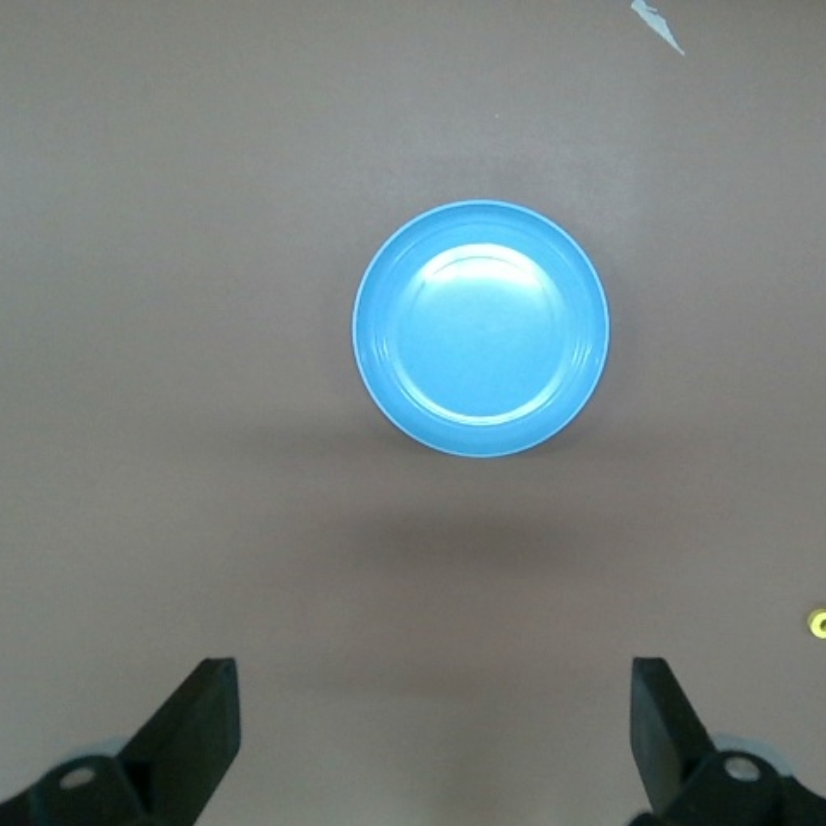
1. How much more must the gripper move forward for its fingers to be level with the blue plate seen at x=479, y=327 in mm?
~377 millimetres
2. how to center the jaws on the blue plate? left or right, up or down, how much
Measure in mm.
10 millimetres right, 103 millimetres up
